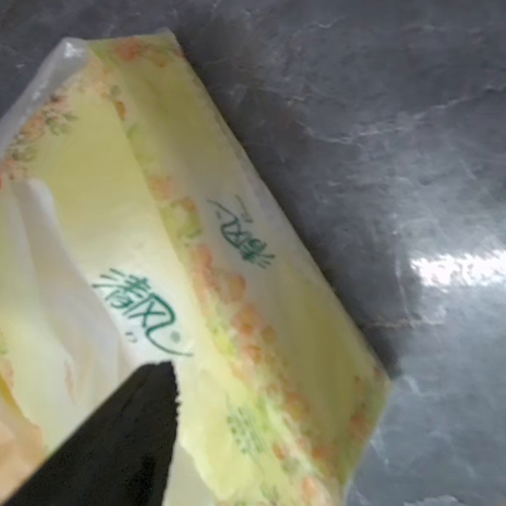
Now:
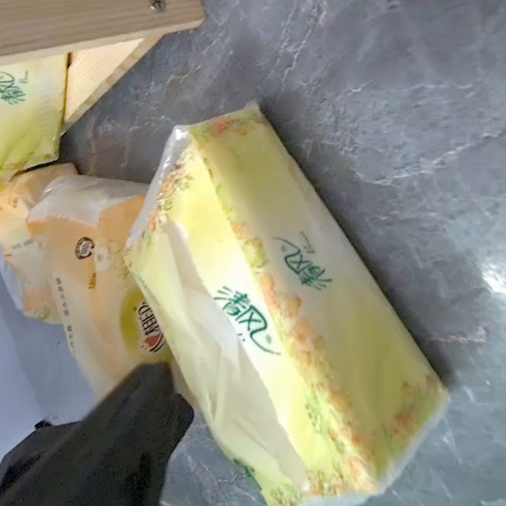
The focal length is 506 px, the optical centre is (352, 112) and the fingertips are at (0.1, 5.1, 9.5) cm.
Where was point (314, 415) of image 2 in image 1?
[242, 430]
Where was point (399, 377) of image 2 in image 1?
[350, 371]
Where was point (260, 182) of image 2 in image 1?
[186, 129]
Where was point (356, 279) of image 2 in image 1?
[297, 256]
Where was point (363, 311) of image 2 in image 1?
[309, 293]
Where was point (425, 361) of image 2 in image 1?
[371, 350]
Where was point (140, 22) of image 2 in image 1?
out of view
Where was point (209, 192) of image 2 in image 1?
[109, 136]
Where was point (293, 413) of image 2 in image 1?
[205, 430]
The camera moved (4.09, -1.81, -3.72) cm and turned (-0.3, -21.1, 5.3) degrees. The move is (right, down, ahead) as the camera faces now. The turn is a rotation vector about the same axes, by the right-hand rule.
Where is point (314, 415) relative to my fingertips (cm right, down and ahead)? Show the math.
In image 1: (242, 430)
Lens distortion: small
With the camera's turn undone = (242, 430) rotated by (0.3, 21.1, -5.3) degrees = (460, 426)
Shift in x = 460 - 314 = 146 px
Pixels from centre = 460 - 352 = 108 px
Depth = (focal length * move right - pixels from centre * move ahead) / shift = (506 * 4.09 - 108 * (-3.72)) / 146 = (2069.54 - (-401.76)) / 146 = 2471.3 / 146 = 16.9 cm
Right of the camera: about -1.3 cm
Down from the camera: about 9.5 cm
Offset = (right, down, depth) - fingertips = (-1.3, 9.5, 16.9) - (0.1, 5.1, 9.5) = (-1.4, 4.4, 7.4) cm
Between the fingers? no
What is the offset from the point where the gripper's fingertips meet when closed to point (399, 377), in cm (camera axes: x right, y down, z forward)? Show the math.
In image 1: (350, 371)
Lens distortion: small
With the camera's turn undone = (350, 371) rotated by (0.3, 21.1, -5.3) degrees = (571, 378)
Shift in x = 571 - 399 = 172 px
Pixels from centre = 571 - 352 = 219 px
Depth = (focal length * move right - pixels from centre * move ahead) / shift = (506 * 4.09 - 219 * (-3.72)) / 172 = (2069.54 - (-814.68)) / 172 = 2884.22 / 172 = 16.8 cm
Right of the camera: about 1.6 cm
Down from the camera: about 8.2 cm
Offset = (right, down, depth) - fingertips = (1.6, 8.2, 16.8) - (0.1, 5.1, 9.5) = (1.5, 3.1, 7.3) cm
Between the fingers? no
